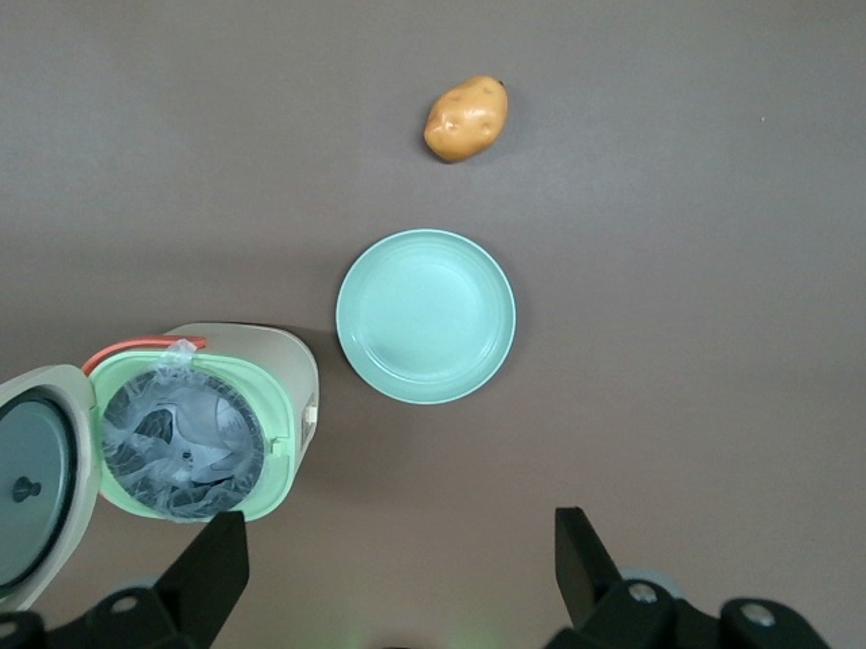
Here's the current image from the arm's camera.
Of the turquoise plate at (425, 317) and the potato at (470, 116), the potato is taller.
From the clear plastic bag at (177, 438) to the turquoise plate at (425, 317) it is 281 mm.
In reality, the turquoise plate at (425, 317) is 199 mm wide.
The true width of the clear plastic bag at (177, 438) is 142 mm.
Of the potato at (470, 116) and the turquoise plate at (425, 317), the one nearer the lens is the potato.
